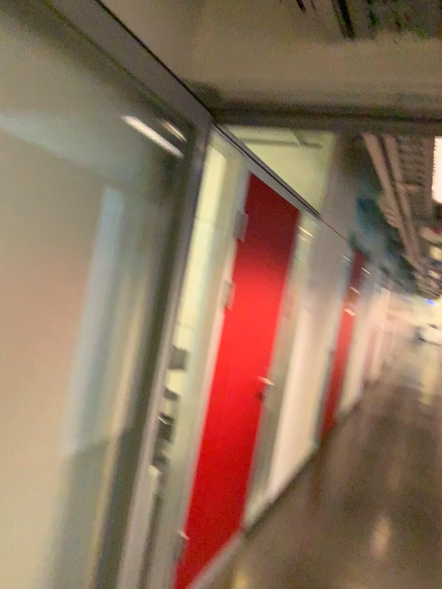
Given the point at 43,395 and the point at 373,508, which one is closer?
the point at 43,395

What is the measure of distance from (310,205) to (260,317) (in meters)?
1.07

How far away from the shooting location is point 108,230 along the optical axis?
1.35 m

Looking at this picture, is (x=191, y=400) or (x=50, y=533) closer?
(x=50, y=533)

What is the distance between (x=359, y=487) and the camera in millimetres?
4090

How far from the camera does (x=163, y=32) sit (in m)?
1.41

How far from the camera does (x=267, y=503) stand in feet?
11.5

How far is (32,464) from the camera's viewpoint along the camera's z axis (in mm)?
1230

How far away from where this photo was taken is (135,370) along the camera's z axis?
1.45m

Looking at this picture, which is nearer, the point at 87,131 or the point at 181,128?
the point at 87,131

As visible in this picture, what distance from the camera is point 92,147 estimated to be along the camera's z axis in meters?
1.21

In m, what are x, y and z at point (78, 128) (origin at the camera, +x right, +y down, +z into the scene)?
(-0.33, -0.37, 1.15)

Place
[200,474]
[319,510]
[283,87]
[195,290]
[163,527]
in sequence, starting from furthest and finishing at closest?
[319,510], [200,474], [163,527], [195,290], [283,87]

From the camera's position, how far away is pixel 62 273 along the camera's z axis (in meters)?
1.17

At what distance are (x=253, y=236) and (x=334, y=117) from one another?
1.18 metres

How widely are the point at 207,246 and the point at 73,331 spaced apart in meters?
0.93

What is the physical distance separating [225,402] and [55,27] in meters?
2.01

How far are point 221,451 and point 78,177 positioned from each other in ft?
6.35

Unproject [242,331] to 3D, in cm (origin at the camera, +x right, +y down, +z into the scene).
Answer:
(12, 23, 265)

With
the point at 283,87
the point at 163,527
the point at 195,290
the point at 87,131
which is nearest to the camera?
the point at 87,131

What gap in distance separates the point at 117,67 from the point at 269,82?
47 cm

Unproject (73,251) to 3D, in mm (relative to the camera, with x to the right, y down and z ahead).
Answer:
(-360, -92, 1202)

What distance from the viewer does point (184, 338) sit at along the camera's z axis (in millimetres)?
2057
